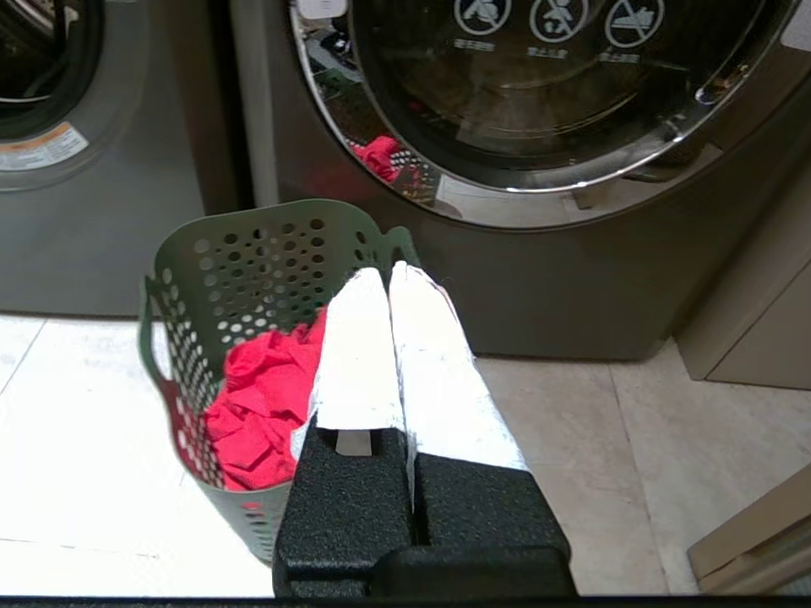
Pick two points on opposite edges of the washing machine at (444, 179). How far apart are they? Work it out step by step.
Actual size: about 65.1 cm
Endpoints: (254, 179), (784, 179)
Size in the image = 784 - 254 = 530 px
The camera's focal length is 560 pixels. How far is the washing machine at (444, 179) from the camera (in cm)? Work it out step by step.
Depth = focal length * actual size / size in the image = 560 * 65.1 / 530 = 68.8 cm
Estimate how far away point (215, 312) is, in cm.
78.3
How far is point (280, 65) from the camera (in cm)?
60.8
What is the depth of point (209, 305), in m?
0.767
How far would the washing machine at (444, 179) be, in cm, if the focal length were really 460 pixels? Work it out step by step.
Depth = focal length * actual size / size in the image = 460 * 65.1 / 530 = 56.5 cm
